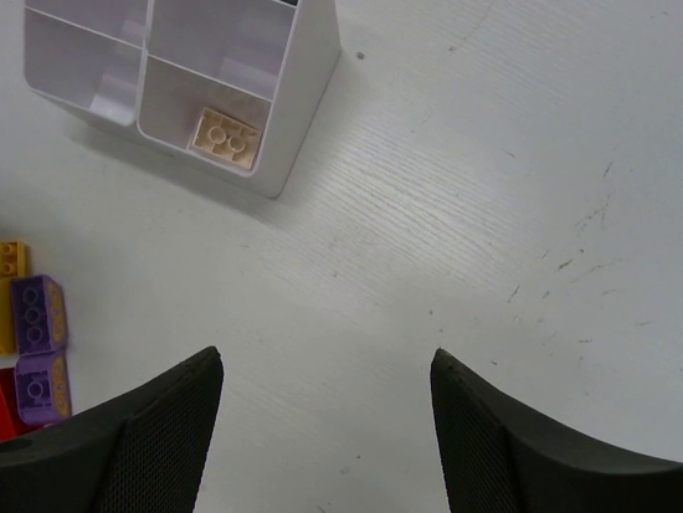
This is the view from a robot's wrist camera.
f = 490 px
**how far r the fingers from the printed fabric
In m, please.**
printed fabric not found

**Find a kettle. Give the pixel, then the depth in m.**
not in view

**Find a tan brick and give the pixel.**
[226, 136]

